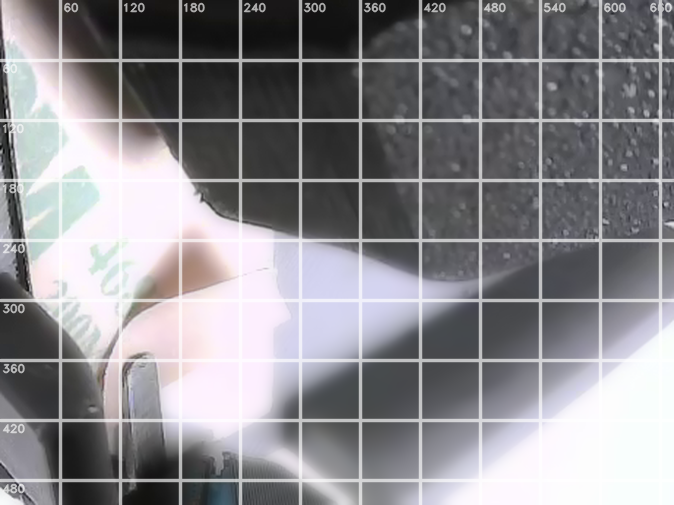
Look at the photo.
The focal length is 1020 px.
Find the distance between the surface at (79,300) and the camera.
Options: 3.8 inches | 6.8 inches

3.8 inches

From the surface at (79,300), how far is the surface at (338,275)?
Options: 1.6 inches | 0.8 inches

1.6 inches

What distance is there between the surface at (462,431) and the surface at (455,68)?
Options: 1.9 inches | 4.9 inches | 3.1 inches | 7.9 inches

3.1 inches

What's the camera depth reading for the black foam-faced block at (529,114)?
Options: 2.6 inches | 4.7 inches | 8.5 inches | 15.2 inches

2.6 inches

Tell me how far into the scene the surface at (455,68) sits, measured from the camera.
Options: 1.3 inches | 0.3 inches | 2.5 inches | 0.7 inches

2.5 inches

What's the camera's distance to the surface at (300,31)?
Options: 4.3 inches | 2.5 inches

2.5 inches

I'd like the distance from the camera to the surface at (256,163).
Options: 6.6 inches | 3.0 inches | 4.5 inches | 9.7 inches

3.0 inches

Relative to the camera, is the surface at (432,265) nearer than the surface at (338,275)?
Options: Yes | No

Yes

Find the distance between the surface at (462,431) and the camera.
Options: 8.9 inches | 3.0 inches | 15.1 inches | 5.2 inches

5.2 inches

